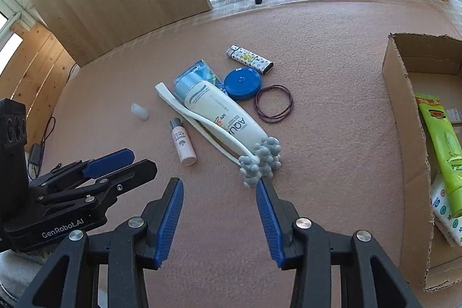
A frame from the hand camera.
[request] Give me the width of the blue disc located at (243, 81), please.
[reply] 48 mm
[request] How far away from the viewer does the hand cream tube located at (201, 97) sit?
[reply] 257 mm
